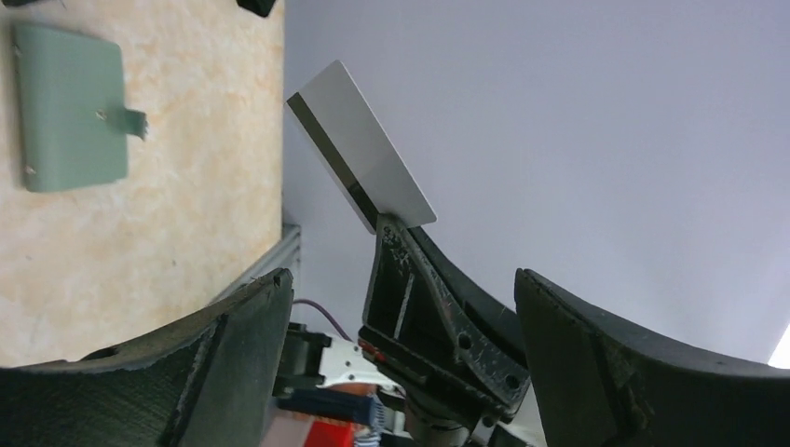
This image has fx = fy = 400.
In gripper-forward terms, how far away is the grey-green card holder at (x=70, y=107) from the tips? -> Estimated 16 centimeters.
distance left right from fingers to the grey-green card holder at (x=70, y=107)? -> From here, 23 centimeters to the left.
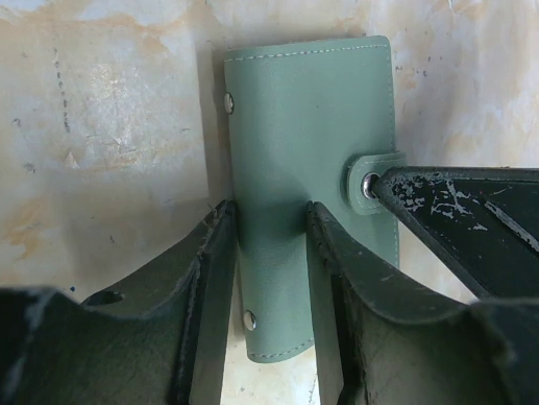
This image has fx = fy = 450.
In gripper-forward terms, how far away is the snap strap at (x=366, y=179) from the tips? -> Estimated 2 centimeters.
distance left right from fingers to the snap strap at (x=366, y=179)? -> From here, 4 centimeters to the right.
